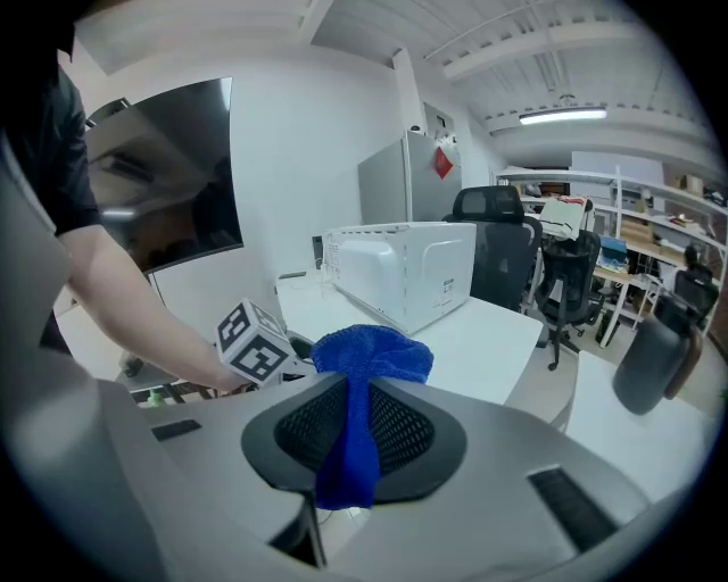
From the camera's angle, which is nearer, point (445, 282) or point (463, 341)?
point (463, 341)

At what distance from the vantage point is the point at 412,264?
0.332 meters

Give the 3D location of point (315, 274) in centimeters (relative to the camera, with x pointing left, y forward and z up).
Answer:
(27.4, 103.1, 8.3)

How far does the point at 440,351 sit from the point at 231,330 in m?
0.379

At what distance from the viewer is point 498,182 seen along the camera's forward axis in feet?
7.082

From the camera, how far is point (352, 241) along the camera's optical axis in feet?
1.620

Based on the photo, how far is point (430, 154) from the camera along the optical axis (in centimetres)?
78.3

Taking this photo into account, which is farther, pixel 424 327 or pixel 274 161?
pixel 274 161

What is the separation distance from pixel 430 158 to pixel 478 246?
0.554m

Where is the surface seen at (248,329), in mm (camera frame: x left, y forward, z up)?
(120, 163, -44)

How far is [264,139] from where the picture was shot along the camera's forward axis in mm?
808

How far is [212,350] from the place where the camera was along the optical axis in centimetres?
18.0

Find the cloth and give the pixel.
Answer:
(370,355)

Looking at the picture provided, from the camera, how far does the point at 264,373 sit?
17.8cm

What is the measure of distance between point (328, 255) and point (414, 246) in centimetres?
44.9

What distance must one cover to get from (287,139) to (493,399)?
151.7 centimetres

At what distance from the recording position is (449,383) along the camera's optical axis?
263 millimetres

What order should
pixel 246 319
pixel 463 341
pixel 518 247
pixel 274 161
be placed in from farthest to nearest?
pixel 274 161 → pixel 518 247 → pixel 463 341 → pixel 246 319
